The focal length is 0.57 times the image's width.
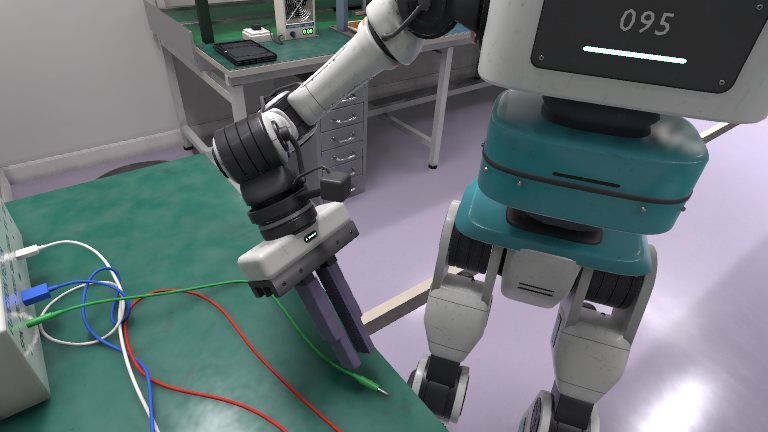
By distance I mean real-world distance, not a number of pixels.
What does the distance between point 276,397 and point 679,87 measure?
56.6 centimetres

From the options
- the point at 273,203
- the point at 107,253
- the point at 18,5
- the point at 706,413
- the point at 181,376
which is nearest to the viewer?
the point at 273,203

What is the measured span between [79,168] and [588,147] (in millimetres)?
2673

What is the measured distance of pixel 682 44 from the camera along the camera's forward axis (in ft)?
1.477

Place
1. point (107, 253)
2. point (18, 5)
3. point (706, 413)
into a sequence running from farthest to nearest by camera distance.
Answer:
1. point (18, 5)
2. point (706, 413)
3. point (107, 253)

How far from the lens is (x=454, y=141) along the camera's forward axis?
2.913m

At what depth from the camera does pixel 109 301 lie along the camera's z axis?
572mm

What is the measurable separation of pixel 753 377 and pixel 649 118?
1515 millimetres

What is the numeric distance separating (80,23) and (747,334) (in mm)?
3172

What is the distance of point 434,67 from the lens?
3681 millimetres

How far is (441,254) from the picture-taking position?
86.4 cm

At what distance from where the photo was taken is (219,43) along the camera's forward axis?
1.750 meters

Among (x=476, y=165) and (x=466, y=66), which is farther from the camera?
(x=466, y=66)

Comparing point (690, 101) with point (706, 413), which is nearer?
point (690, 101)

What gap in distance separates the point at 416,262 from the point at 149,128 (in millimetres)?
1755

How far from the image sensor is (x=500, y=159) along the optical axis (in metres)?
0.606

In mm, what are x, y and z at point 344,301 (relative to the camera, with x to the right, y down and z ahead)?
(-45, 98, 509)

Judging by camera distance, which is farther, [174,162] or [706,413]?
[706,413]

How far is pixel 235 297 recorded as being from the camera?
0.648 m

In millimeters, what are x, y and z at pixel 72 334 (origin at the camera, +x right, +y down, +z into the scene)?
(-408, 155, 582)

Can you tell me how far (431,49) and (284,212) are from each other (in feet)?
6.247

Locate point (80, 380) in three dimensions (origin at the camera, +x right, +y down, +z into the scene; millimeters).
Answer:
(-362, 196, 530)

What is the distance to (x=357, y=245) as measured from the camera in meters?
2.005
